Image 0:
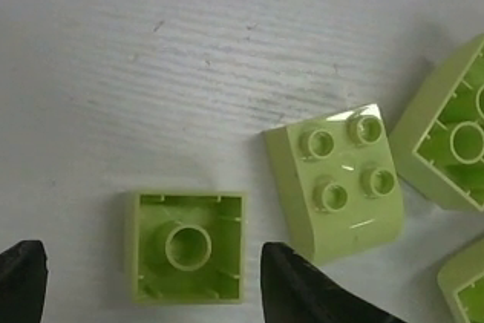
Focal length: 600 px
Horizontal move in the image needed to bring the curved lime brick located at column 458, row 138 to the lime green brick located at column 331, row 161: left.
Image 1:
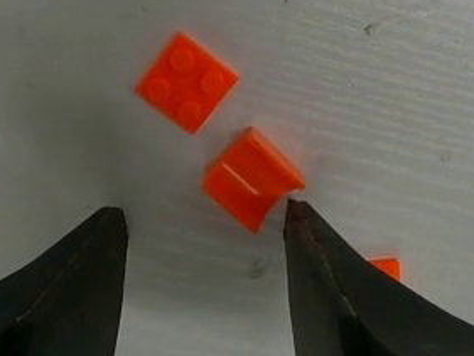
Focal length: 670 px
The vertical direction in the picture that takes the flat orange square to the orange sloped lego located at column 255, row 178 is down.
